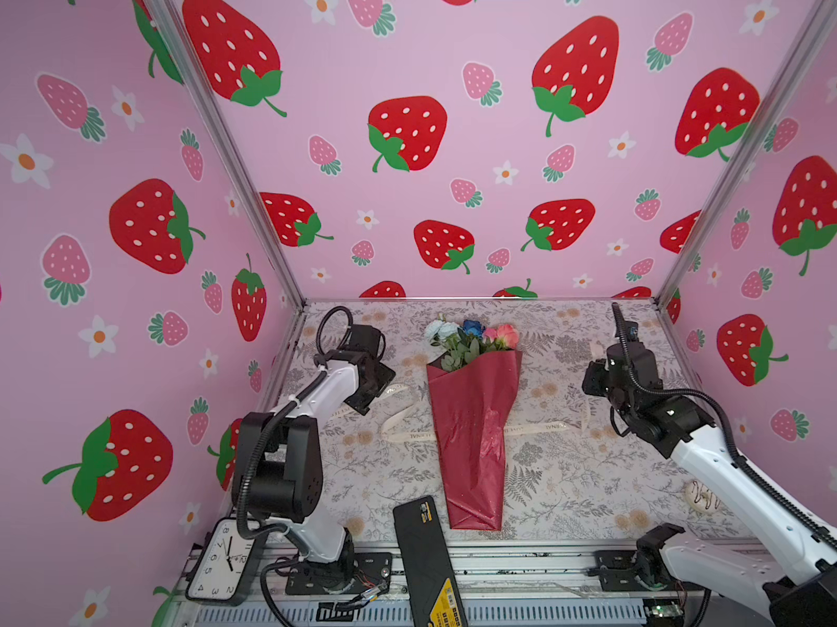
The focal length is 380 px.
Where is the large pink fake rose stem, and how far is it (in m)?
(508, 336), 1.094 m
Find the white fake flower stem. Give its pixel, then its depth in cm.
(440, 329), 108.9 cm
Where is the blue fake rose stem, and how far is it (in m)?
(474, 327), 1.080 m
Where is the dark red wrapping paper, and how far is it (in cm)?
(474, 402), 92.8 cm
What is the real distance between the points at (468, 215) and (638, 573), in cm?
91.2
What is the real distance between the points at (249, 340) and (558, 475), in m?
0.851
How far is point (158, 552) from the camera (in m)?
0.690
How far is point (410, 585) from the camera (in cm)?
72.4
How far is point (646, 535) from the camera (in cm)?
68.6
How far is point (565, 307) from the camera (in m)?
1.235
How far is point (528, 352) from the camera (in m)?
1.113
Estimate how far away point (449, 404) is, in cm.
96.5
